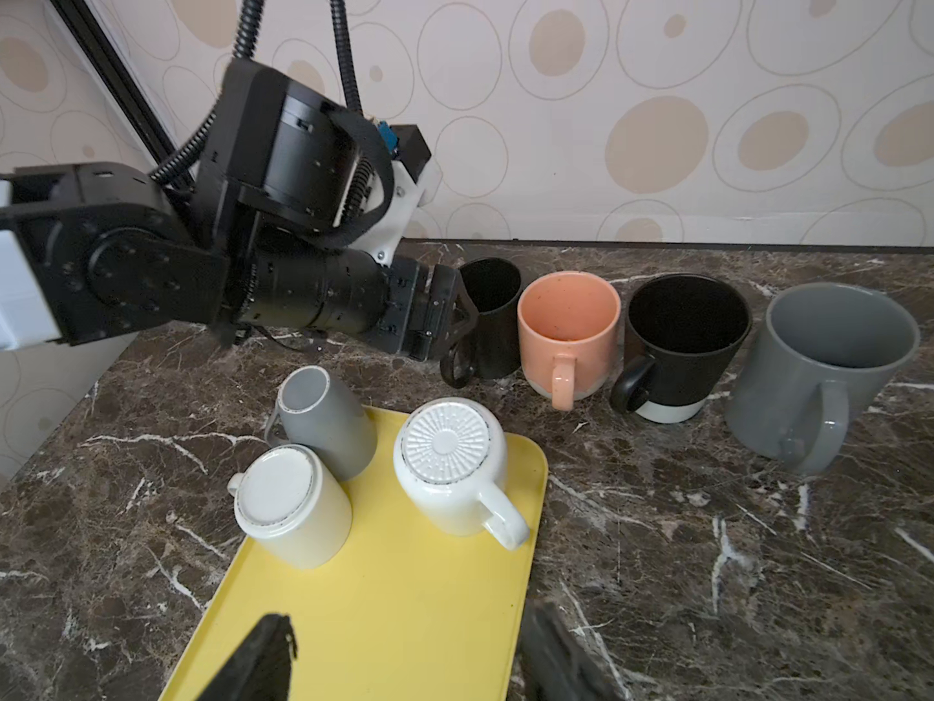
<question>Which side of the black mug at (689, 316) do I nudge, left or right, so it ends up farther from the middle of the image?</question>
<answer>Left.</answer>
<question>Which half of the picture (right or left) would you mask so that the black mug at (689, 316) stays visible?</question>
<answer>Left.</answer>
<question>Sweeping a vertical line from the image's left edge toward its right, would it reach the small white mug at (452, 440) before the small grey mug at (836, 337)?</question>
<answer>Yes.</answer>
<question>If the picture were flipped upside down, would the small white mug at (452, 440) be above the black mug at (689, 316)?</question>
<answer>Yes.</answer>
<question>Poking the small grey mug at (836, 337) so it moves away from the image's vertical centre line: right or left side?</question>
<answer>Left.</answer>
